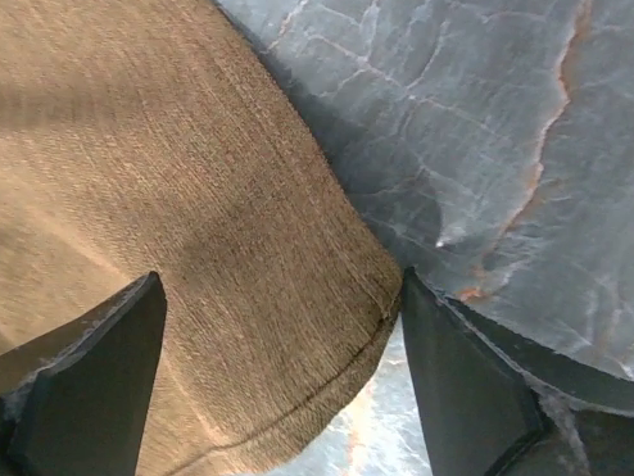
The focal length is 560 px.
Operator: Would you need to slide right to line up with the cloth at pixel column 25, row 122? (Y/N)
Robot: N
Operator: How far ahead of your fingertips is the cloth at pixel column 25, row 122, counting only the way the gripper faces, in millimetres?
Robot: 68 millimetres from the fingertips.
